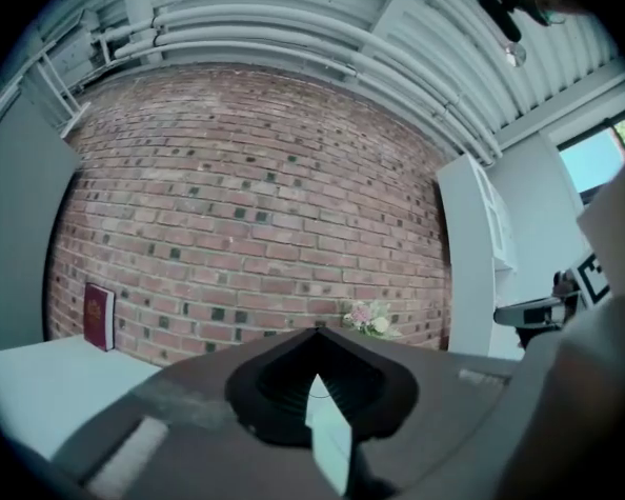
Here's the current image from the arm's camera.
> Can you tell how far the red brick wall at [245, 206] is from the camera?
21.0 in
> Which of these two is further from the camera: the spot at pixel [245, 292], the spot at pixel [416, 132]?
the spot at pixel [416, 132]
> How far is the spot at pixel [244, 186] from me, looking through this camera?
21.3 in
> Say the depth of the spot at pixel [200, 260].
18.0 in
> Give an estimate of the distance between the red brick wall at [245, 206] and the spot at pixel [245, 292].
11.7 in
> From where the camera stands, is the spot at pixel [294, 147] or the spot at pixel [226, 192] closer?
the spot at pixel [226, 192]
